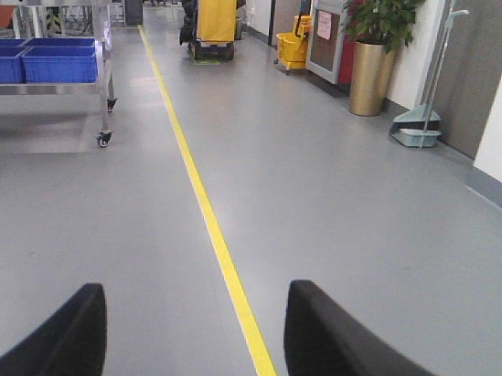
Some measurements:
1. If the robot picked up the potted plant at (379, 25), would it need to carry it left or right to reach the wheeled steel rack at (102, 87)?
left
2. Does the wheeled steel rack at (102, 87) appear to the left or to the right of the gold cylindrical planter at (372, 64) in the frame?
left
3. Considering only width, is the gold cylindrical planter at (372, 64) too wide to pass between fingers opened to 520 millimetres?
no
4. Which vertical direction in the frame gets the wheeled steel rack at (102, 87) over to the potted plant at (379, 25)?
up
